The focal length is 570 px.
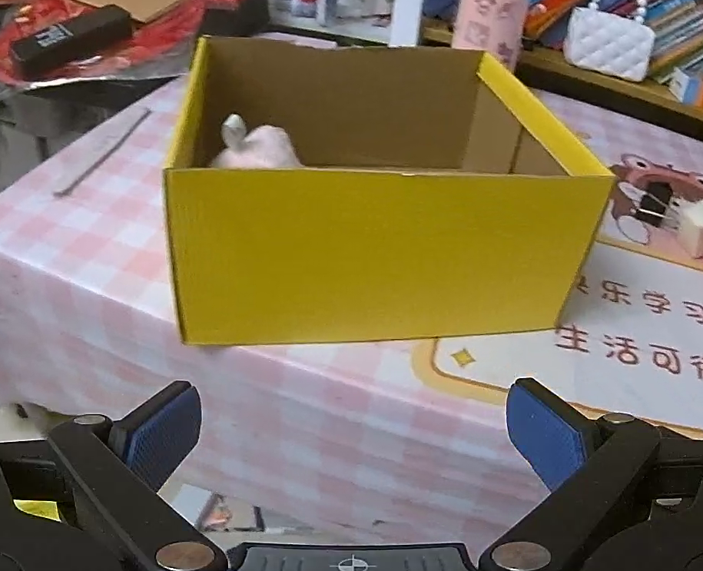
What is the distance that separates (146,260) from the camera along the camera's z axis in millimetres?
383

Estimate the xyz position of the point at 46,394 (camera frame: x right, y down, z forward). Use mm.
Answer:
(-276, 102, 462)

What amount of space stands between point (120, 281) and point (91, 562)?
33.1cm

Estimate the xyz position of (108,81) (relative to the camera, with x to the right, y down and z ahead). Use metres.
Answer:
(-0.286, -0.236, 0.599)

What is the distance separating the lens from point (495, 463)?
31.7cm

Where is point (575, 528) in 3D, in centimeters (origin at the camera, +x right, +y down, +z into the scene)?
(2.9, 3.2, 6.6)

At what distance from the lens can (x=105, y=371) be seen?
39.7 cm

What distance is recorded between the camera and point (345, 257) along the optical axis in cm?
29.8

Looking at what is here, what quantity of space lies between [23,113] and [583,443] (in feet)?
4.350

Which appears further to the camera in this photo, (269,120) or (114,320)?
(269,120)

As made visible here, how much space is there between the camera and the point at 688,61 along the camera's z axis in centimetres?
71.7

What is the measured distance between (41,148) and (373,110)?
3.397 feet

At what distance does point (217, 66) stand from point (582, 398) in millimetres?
360

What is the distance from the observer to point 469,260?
0.312 metres

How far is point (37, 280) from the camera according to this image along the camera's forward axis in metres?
0.368

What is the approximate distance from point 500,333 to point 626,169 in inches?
13.66

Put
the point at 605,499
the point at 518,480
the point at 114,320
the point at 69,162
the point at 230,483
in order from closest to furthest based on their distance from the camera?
the point at 605,499
the point at 518,480
the point at 114,320
the point at 230,483
the point at 69,162

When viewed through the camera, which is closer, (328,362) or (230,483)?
(328,362)

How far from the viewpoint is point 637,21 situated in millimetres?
687

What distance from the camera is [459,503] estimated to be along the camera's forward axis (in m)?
0.346

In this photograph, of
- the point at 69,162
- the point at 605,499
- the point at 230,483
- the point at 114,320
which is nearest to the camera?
the point at 605,499

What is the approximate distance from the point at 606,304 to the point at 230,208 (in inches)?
11.21

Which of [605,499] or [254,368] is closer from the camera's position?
[605,499]
